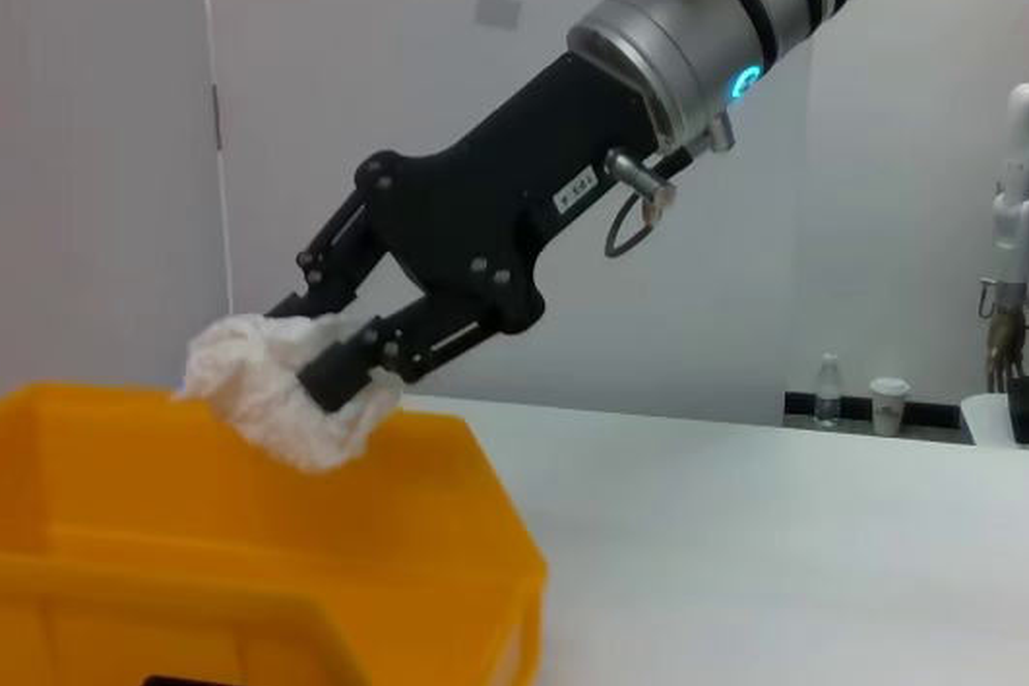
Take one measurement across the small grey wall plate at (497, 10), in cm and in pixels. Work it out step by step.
Actual span ≈ 3.0 cm
Edge pixels: (475, 5), (520, 16)
Span in pixels = √((520 - 475)² + (16 - 5)²) = 46 px
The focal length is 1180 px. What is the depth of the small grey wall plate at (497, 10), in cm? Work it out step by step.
Depth = focal length · actual span / span in pixels = 1180 · 3.0 / 46 = 77.0 cm
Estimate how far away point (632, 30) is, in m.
0.374
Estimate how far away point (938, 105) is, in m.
2.545
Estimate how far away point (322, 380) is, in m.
0.385
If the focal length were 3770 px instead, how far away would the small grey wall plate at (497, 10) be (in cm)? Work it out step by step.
Depth = focal length · actual span / span in pixels = 3770 · 3.0 / 46 = 245.9 cm
